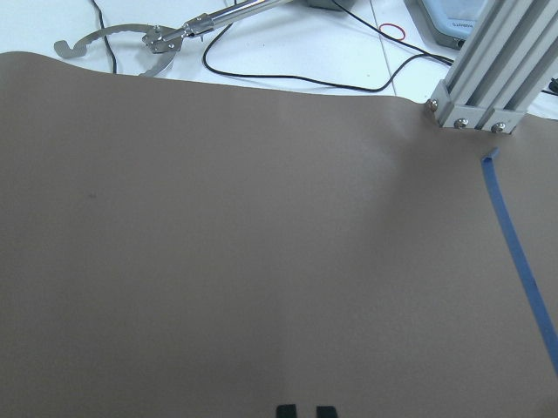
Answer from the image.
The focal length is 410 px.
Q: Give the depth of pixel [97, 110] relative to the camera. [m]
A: The camera is 0.292 m from pixel [97, 110].
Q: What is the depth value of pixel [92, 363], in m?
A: The depth is 0.197 m.
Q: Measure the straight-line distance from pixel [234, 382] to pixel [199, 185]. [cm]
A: It's about 12.6 cm.
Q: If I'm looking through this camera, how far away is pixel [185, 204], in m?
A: Its depth is about 0.257 m.
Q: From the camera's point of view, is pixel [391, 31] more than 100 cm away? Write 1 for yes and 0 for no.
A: 0
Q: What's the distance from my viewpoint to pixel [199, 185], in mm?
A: It's about 267 mm away.
